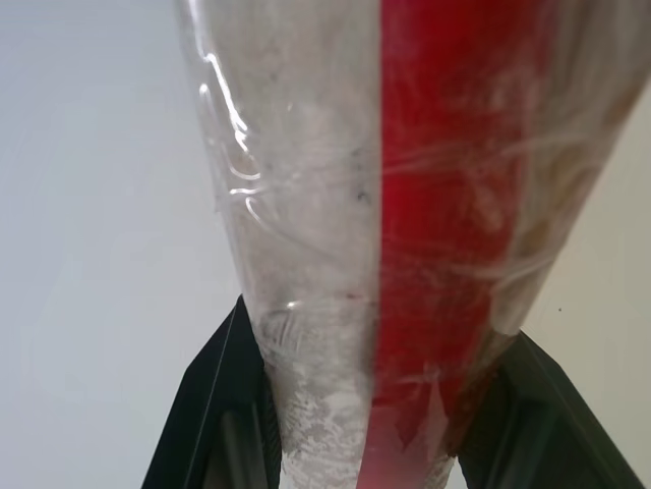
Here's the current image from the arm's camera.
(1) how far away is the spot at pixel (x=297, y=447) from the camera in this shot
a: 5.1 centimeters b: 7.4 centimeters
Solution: b
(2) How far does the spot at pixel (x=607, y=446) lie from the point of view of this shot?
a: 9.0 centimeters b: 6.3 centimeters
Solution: b
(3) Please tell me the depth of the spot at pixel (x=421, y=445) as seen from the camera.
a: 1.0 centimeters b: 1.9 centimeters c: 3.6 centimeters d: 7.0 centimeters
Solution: d
